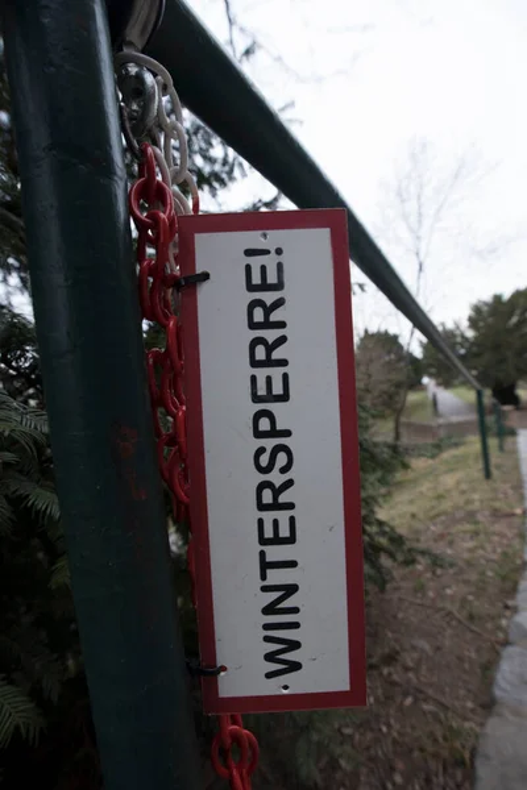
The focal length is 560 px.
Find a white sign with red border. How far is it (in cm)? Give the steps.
Location: (274, 458)
Opposite edges: (262, 213), (286, 707)
Span in pixels = sqrt((286 - 262)**2 + (707 - 213)**2) = 495 px
Physical span ~ 30.0 cm
Depth = focal length * physical span / span in pixels = 560 * 30.0 / 495 = 33.9 cm
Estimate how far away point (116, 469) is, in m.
0.284
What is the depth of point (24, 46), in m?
0.271
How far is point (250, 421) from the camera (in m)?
0.338
